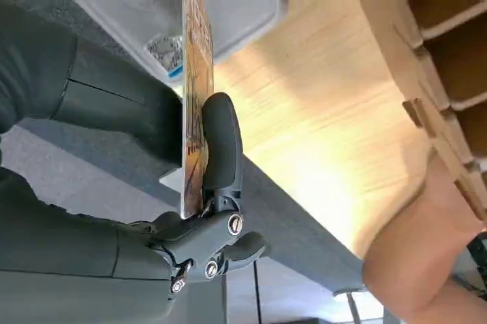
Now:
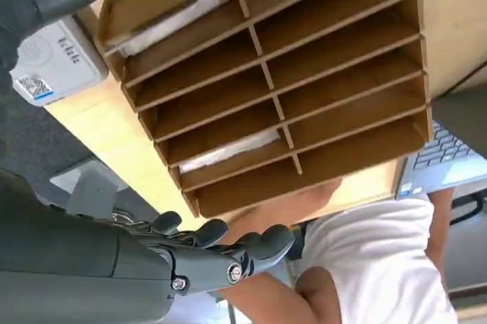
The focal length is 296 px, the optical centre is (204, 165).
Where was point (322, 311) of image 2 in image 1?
out of view
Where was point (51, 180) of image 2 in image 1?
[160, 180]
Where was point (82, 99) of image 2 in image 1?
[229, 67]
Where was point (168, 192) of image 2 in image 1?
[334, 191]
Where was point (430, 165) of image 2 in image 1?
out of view
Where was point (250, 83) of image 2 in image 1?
out of view
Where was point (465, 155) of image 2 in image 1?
out of view
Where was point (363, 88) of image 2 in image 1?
out of view
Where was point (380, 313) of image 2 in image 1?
out of view
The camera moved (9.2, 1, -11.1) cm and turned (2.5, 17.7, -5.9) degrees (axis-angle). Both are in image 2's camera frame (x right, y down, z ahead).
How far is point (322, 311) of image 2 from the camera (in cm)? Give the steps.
Match in image 1: out of view, so can't triangulate
Depth ~ 60.9 cm
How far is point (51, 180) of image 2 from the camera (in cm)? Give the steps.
Match in image 1: (160, 180)
Lens distortion: small
Corrected for the turn = (160, 180) rotated by (-2.5, -17.7, 5.9) degrees = (56, 185)
Shift in x = 56 - 51 = 5 px, too small to triangulate
Depth ~ 146.9 cm
